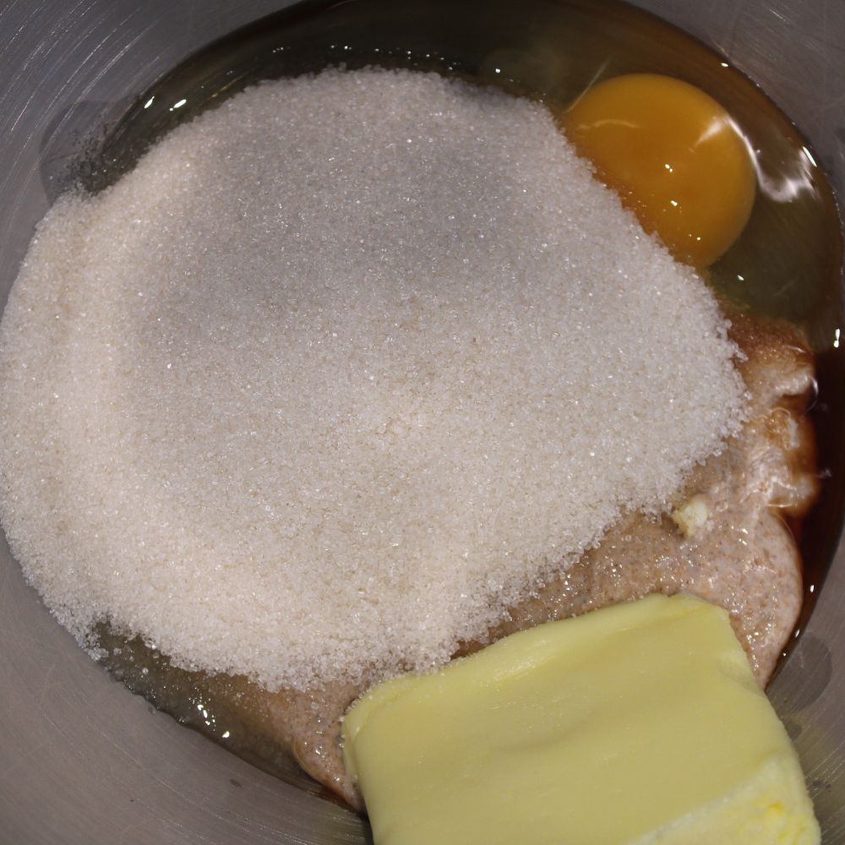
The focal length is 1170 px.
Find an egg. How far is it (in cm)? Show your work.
Position in the image: (667, 160)
Endpoints: (596, 85), (738, 236)
Span in the image = √((738 - 596)² + (236 - 85)²) = 207 px
Physical span ≈ 4.0 cm
Depth = focal length · physical span / span in the image = 1170 · 4.0 / 207 = 22.6 cm
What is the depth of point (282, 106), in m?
0.227
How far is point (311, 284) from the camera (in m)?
0.216
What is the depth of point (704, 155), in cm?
22.4
